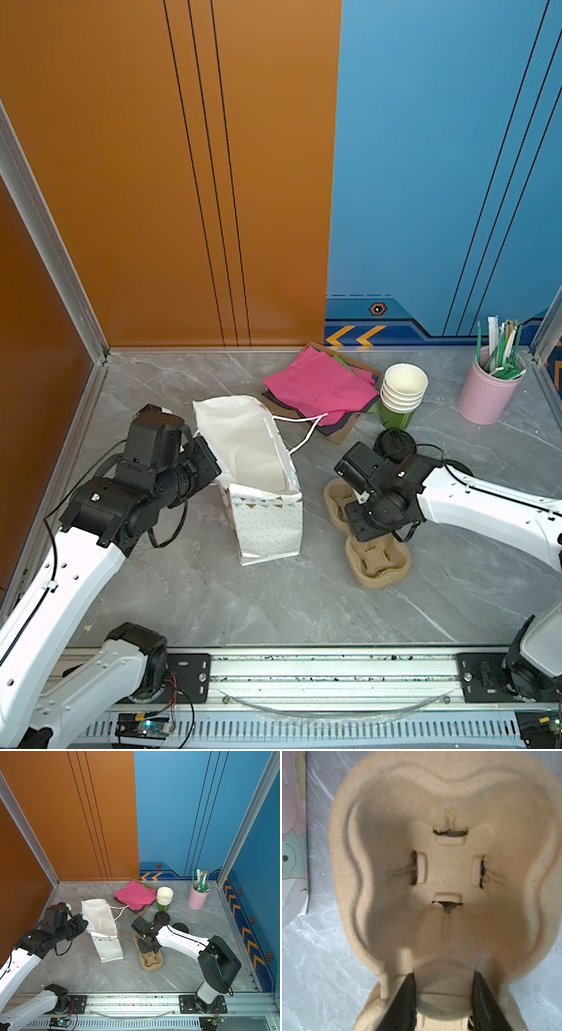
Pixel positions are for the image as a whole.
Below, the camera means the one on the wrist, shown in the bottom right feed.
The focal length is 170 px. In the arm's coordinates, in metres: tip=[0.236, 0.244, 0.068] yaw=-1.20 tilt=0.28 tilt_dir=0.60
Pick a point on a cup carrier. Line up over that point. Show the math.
Cup carrier: pixel (451, 869)
Where the gripper would land: (442, 981)
Offset right in the image ~ 0.004 m
Offset up in the image ~ 0.055 m
Image right, in the arm's axes = (cos(yaw), sin(yaw)) = (cos(-1.20), sin(-1.20)) = (0.362, -0.932)
Image up, in the arm's axes = (-sin(yaw), cos(yaw)) = (0.932, 0.362)
Move = offset right * image right + offset up * image up = 0.004 * (0.362, -0.932) + 0.055 * (0.932, 0.362) = (0.053, 0.016) m
Target = tip + move = (0.236, 0.244) + (0.053, 0.016) = (0.289, 0.260) m
Distance to move = sqrt(0.053**2 + 0.016**2) = 0.055 m
Lined up to begin with (within 0.02 m)? 0.055 >= 0.02, so no
